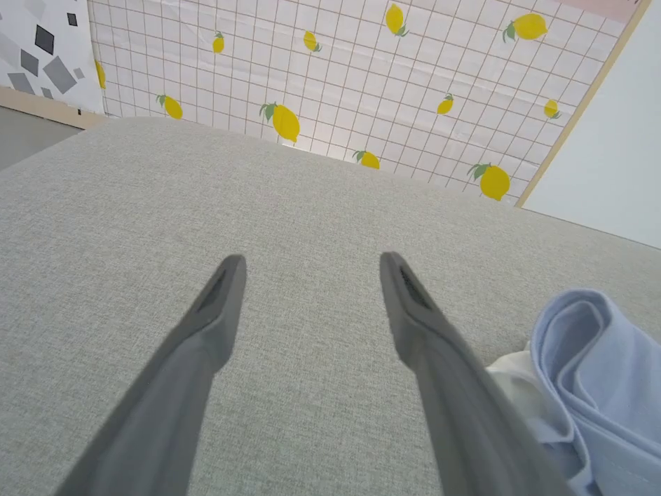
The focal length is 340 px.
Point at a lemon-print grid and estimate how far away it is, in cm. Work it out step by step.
Pixel: (344, 77)
Opposite edges: (104, 102), (580, 102)
Size in the image = 580 − 104 = 476 px
Actual size ≈ 128.3 cm
Depth = focal length × actual size / size in the image = 340 × 128.3 / 476 = 91.6 cm
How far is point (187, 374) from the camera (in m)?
0.070
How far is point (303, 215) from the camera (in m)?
0.318
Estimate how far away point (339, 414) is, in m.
0.186
